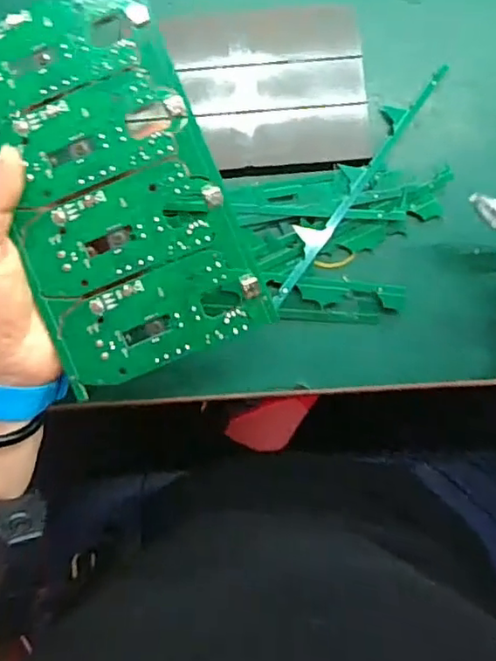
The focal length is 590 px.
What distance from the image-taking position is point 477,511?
52.7 cm

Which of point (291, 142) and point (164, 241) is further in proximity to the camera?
point (291, 142)

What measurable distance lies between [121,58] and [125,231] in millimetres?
86

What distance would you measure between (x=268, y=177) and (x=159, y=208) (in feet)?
0.32

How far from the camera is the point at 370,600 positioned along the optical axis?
36.6 centimetres

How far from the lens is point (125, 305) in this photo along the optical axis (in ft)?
0.96

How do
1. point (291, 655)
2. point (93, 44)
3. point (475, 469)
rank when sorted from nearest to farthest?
point (93, 44) < point (291, 655) < point (475, 469)

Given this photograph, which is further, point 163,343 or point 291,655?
point 291,655

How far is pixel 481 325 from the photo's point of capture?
37.8 cm

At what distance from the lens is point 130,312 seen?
294 mm

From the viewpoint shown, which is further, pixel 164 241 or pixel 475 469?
pixel 475 469

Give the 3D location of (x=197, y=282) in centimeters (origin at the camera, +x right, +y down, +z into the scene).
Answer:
(-2.5, -2.5, 29.5)

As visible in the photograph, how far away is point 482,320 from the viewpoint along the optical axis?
377mm

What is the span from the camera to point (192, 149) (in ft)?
0.93

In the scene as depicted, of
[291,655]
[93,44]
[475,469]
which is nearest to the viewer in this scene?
[93,44]

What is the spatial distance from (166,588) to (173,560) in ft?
0.06

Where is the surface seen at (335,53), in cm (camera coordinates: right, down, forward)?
(5.4, -17.1, 35.2)

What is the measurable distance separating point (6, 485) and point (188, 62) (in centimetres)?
26.4

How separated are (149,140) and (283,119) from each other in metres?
0.11

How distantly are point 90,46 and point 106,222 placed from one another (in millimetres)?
88

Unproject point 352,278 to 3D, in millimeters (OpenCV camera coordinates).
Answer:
(63, -33, 369)

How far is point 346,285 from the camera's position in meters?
0.37

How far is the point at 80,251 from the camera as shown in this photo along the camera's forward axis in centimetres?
28.7
